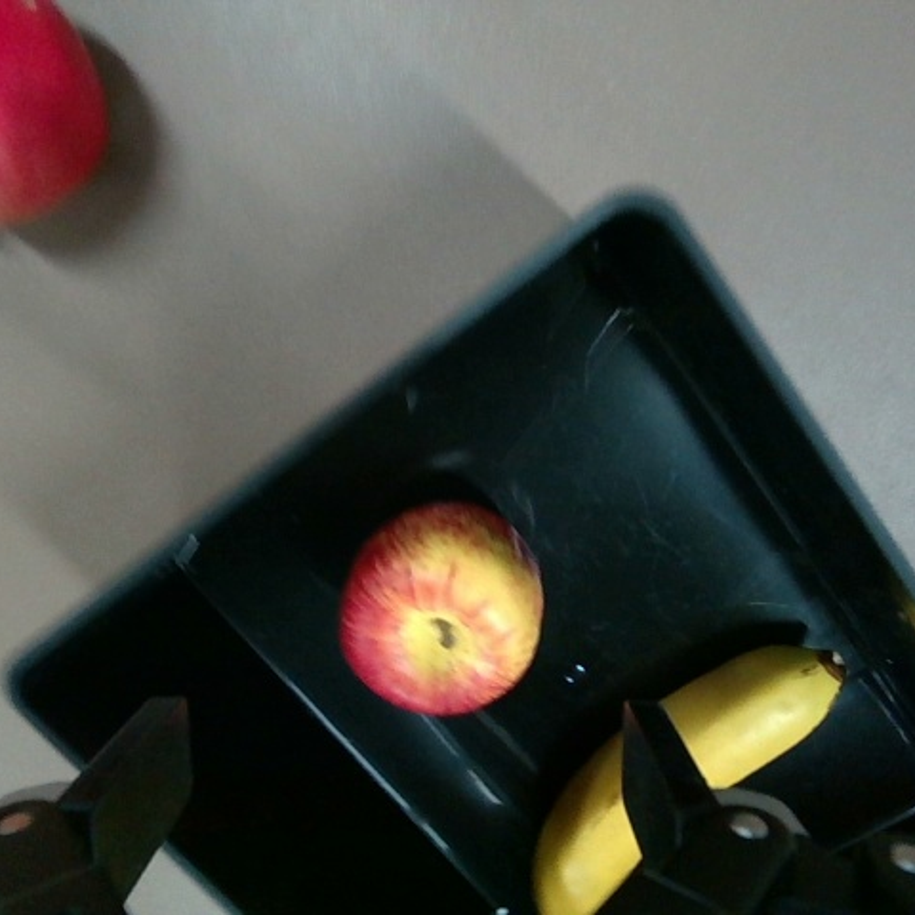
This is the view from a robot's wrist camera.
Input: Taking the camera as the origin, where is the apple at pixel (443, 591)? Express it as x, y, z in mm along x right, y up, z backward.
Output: (-3, -43, -250)
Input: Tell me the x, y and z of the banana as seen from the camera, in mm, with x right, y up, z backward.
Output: (114, -99, -290)
